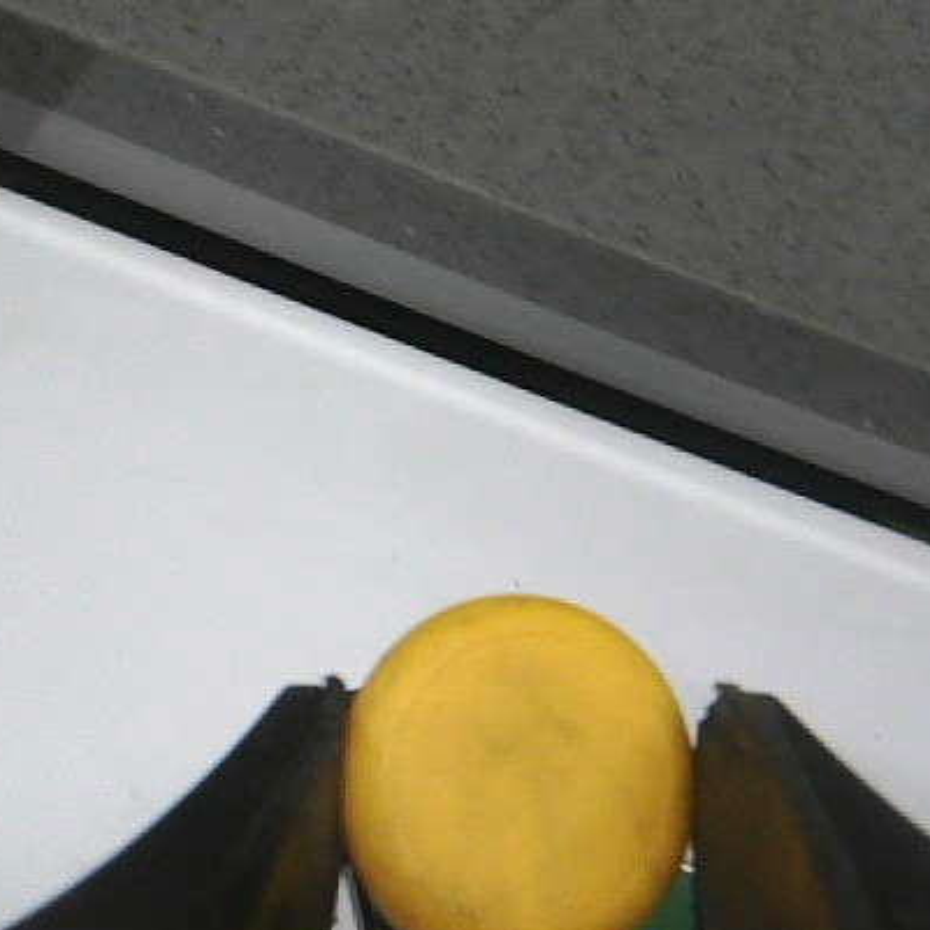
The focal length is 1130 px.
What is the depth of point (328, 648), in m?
0.375
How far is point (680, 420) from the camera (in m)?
0.438
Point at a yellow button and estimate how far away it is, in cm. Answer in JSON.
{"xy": [518, 754], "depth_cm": 11.8}
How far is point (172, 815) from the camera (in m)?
0.093
